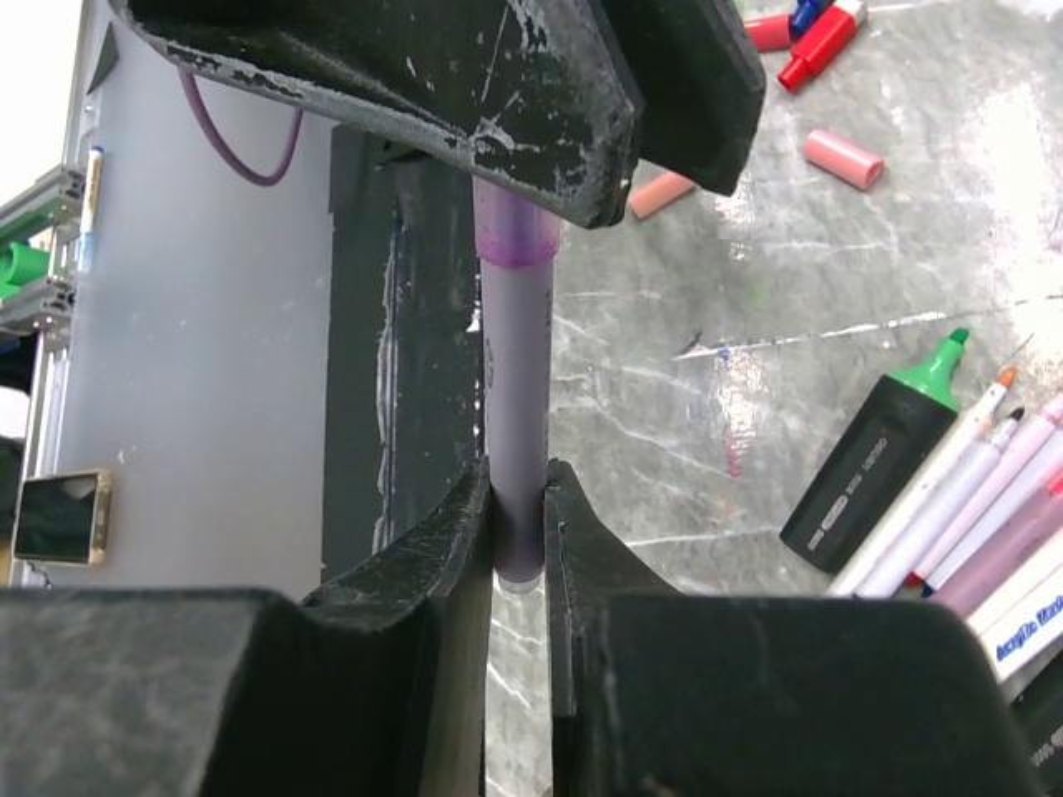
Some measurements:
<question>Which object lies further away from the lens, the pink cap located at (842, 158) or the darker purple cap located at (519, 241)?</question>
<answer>Farther: the pink cap</answer>
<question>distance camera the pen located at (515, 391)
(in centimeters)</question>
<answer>It's roughly 11.7cm from the lens.</answer>
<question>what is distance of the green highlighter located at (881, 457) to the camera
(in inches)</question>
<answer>That's 9.1in.</answer>
